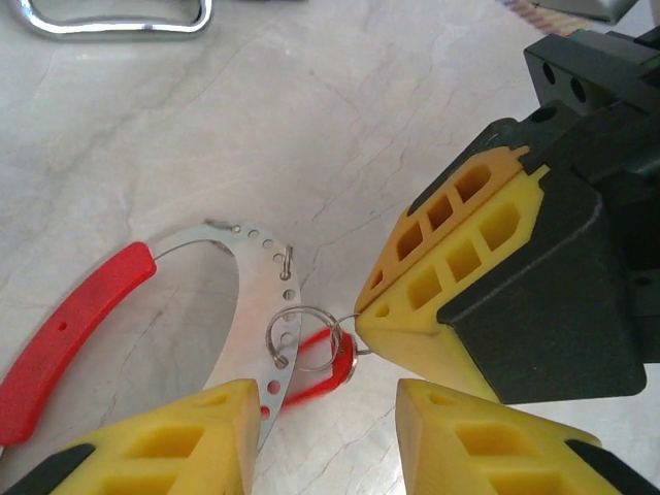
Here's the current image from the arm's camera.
The z-distance from the camera to the point at 336,44 is 0.301 m.
Between the point at 606,227 and the held key near 315,376, the object deeper in the scene is the held key near 315,376.
For the point at 516,131 versus the point at 70,241, the deeper object is the point at 70,241.
